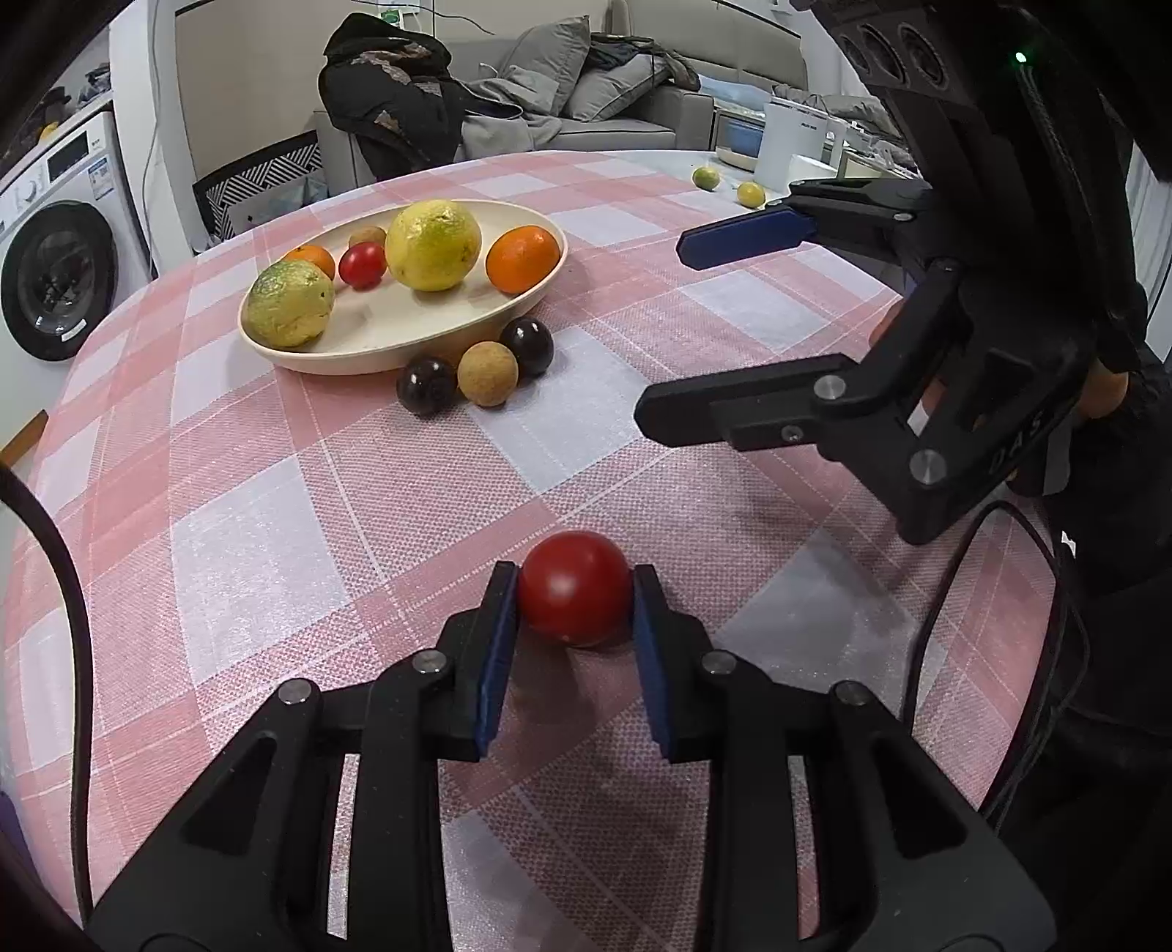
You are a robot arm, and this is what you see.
Between the pink checked cloth at <258, 526> and the image centre, which has the larger pixel x-coordinate, the centre or the object?
the centre
If the photo were rotated a quarter turn counterclockwise, would the cream plate at <388, 325> end up nearer the bottom or top?
bottom
Moving the pink checked cloth at <258, 526> away from the photo's centre by pulling: which side is the puller on, right or left?
left
